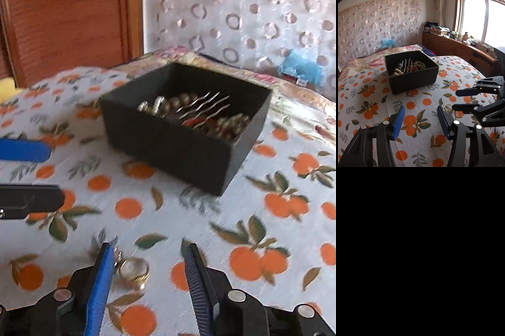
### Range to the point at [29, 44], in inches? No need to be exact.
30 inches.

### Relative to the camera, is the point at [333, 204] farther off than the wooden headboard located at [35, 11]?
No.

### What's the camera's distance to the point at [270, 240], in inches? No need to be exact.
6 inches.

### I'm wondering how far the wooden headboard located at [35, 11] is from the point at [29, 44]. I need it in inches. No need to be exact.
6 inches.

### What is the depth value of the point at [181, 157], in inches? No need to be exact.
7 inches.

